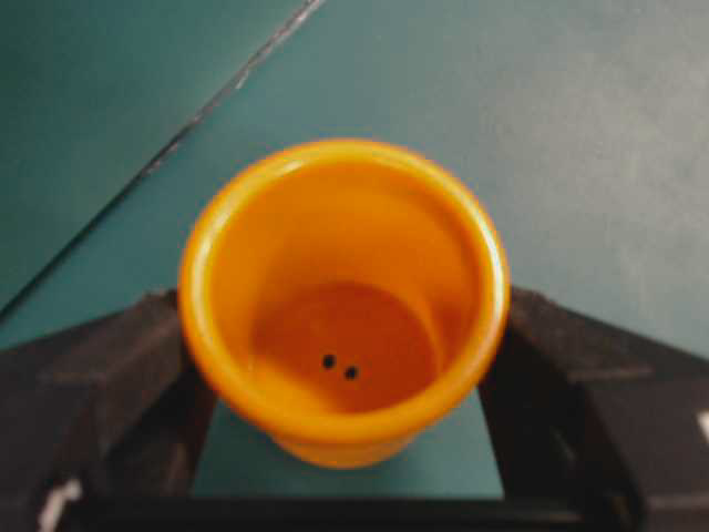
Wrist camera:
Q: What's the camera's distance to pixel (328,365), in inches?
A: 6.3 in.
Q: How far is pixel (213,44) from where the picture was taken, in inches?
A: 8.8 in.
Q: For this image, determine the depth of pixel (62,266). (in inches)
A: 7.6 in.
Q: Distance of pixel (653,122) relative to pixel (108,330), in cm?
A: 17.3 cm.
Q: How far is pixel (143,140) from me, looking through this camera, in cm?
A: 20.9 cm.
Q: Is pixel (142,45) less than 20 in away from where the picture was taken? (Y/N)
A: Y.
